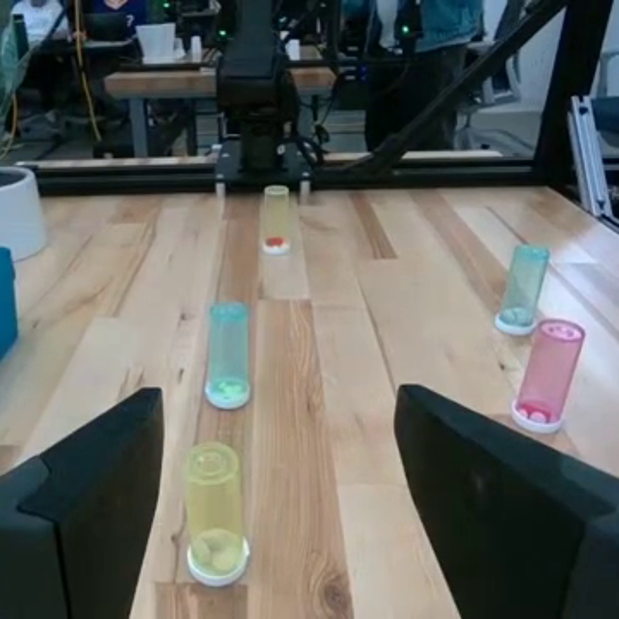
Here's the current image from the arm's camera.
### Would a gripper entering from the left border of the photo reach the pink bottle at pixel (x=561, y=336) sooner than one entering from the right border?
no

### For someone standing behind the camera and facing the same way, is the pink bottle at pixel (x=561, y=336) to their right or left of the pale yellow bottle at pixel (x=214, y=496)?
right

